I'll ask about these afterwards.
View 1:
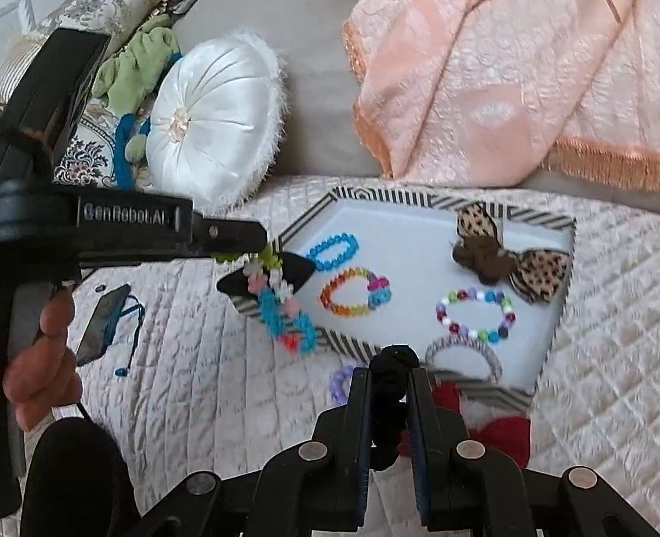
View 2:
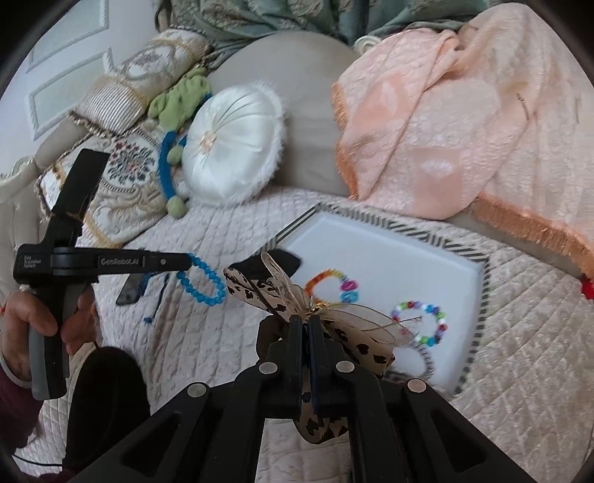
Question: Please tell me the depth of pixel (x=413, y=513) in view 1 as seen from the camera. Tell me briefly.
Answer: Depth: 192 millimetres.

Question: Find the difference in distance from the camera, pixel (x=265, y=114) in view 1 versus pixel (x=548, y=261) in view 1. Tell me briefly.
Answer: 312 millimetres behind.

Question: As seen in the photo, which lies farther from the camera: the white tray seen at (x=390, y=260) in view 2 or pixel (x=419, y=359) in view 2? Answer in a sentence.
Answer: It would be the white tray seen at (x=390, y=260) in view 2.

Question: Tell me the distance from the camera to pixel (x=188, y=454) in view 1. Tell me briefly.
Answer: 278 millimetres, roughly.

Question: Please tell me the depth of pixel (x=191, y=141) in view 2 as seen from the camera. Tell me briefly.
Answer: Approximately 589 millimetres.

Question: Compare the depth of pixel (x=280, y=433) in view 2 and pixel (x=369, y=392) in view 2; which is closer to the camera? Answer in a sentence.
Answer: It looks like pixel (x=369, y=392) in view 2 is nearer.

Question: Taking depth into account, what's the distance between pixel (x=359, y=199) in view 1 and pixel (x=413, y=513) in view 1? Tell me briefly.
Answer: Looks like 403 millimetres.

